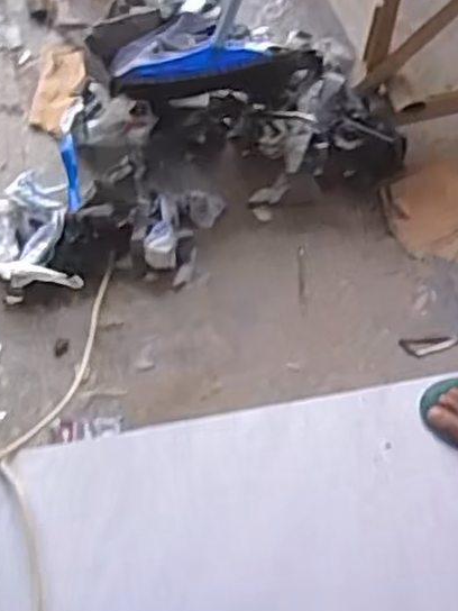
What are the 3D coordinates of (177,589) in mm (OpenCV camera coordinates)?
(-66, 358, 1037)

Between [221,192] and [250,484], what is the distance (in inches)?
22.66

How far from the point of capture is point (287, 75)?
1.38 meters

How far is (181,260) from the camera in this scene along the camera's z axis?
1418mm

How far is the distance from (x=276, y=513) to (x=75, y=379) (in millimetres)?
407

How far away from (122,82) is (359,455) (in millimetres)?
690

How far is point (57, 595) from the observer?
103.0 cm

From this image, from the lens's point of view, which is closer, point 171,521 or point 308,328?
point 171,521

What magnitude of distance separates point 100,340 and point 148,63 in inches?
18.58

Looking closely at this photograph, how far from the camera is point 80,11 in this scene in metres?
1.72

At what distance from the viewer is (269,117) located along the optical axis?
1.37 meters

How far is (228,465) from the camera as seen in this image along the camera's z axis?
3.654ft

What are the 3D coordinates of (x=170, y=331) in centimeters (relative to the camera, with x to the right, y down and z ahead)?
(-10.2, 4.3, 136.9)

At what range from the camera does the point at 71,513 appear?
1.05m

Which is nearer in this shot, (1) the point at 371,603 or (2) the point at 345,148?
(1) the point at 371,603

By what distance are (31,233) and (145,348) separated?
285 millimetres

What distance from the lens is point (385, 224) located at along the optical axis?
144.3 centimetres

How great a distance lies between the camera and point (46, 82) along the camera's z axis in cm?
158.7

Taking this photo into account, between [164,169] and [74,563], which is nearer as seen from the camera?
[74,563]

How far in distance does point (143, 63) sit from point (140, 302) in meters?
0.41

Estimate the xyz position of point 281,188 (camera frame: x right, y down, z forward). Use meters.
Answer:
(0.095, -0.217, 1.453)
